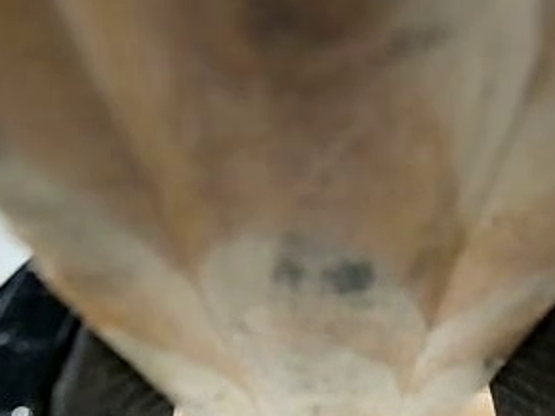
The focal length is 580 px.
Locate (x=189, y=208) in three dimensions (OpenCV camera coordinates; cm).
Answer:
(-0.8, 0.0, 5.3)

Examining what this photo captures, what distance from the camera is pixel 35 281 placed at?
0.068 m

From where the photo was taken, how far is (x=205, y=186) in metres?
0.050

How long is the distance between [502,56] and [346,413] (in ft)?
0.153

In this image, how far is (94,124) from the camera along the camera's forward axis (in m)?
0.047

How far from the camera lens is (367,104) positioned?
0.044 meters

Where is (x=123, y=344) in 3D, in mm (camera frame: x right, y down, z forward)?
(-17, 15, 67)

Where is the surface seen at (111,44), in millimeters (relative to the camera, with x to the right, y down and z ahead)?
(-12, -12, 42)

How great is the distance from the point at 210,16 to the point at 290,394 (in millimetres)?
44

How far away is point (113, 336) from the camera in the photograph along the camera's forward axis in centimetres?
6.6

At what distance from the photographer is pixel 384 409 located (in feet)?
0.234

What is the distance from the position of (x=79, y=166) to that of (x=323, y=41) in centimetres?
2.4

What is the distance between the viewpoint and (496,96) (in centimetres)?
4.4

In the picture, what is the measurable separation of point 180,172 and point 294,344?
0.075 feet

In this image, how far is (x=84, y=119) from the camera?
4.7 cm

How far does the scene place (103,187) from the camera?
0.170 feet
